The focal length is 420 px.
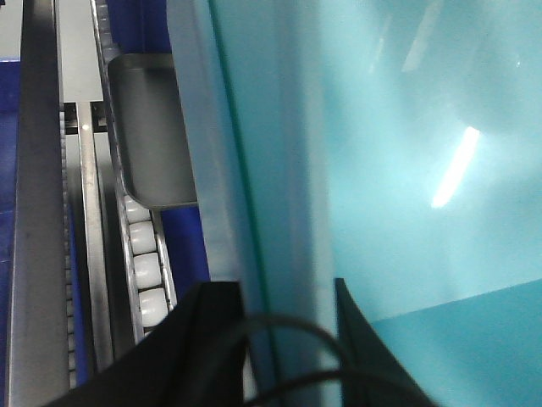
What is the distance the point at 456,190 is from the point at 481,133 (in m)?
0.035

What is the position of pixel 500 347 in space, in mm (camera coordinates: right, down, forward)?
(123, 83, 216)

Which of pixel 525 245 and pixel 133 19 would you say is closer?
pixel 525 245

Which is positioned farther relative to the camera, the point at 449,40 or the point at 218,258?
the point at 449,40

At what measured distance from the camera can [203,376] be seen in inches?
2.94

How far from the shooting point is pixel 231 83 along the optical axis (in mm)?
92

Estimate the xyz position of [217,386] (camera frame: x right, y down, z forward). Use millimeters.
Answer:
(-8, 36, 76)

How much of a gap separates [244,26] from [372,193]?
5.24 inches

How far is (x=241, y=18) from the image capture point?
0.088 metres

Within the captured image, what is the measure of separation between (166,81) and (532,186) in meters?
0.440

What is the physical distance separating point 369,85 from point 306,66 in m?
0.150

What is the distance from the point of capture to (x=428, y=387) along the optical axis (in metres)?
0.207

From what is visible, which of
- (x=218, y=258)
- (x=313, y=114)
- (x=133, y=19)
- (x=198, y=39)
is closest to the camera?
(x=313, y=114)

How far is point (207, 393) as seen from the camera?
7.3 centimetres

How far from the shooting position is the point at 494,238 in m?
0.231

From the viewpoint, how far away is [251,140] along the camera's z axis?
0.283ft

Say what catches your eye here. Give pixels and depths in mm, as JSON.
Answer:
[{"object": "bin", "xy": [382, 169], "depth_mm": 203}]

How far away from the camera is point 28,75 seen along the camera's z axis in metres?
0.476
